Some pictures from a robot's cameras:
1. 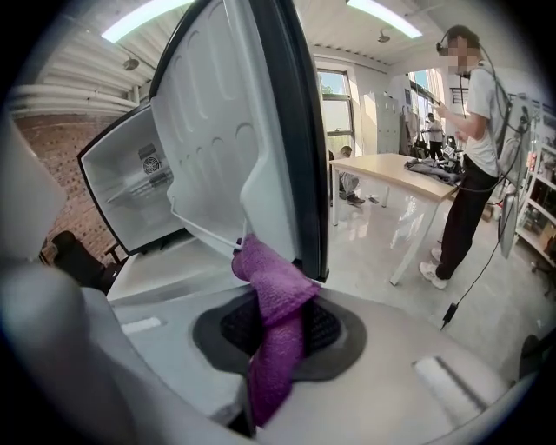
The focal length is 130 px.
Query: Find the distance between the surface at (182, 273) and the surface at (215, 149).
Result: around 31.4 cm
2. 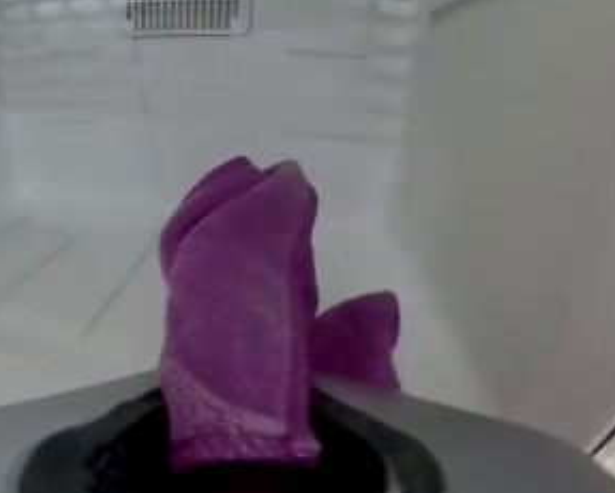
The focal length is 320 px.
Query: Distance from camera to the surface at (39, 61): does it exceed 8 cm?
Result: yes
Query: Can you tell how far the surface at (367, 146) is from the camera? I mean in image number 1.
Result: around 226.6 cm
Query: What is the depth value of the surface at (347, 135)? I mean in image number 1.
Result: around 254.9 cm
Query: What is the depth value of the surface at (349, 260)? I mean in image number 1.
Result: around 100.5 cm
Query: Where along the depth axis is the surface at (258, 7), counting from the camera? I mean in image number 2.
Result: around 18.7 cm
